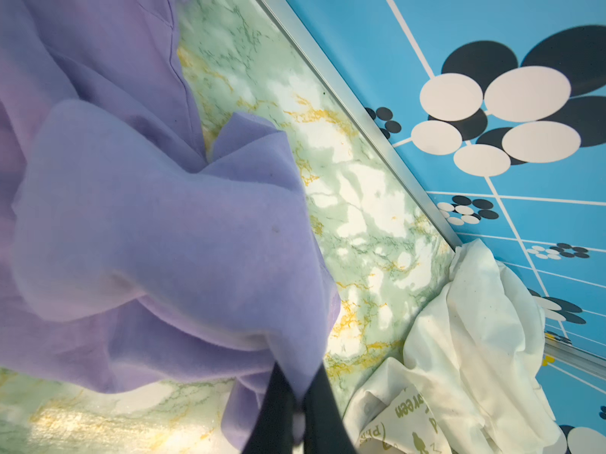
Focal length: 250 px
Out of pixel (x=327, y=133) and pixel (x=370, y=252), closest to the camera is pixel (x=327, y=133).
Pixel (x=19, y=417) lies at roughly 162 mm from the camera.
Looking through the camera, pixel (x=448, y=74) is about 226 mm away.
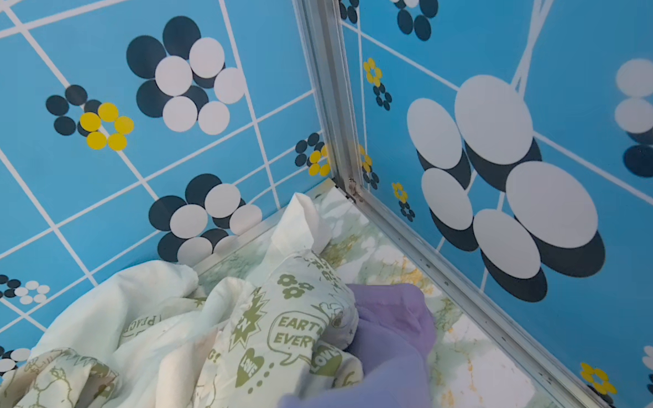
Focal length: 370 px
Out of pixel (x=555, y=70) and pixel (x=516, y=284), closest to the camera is pixel (x=555, y=70).
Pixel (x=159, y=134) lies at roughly 428 mm from the camera.
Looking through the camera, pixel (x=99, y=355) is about 375 mm away.
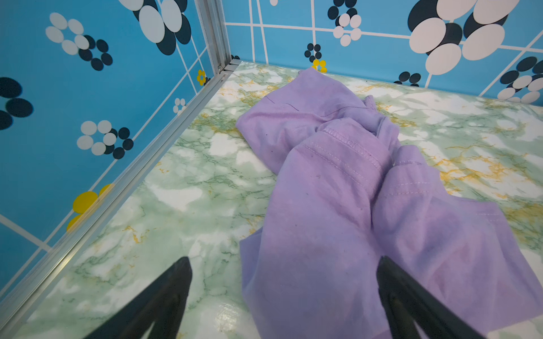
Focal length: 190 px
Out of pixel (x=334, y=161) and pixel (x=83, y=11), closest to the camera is pixel (x=334, y=161).
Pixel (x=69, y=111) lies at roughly 224 mm from the camera.
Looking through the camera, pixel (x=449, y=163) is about 263 mm away.
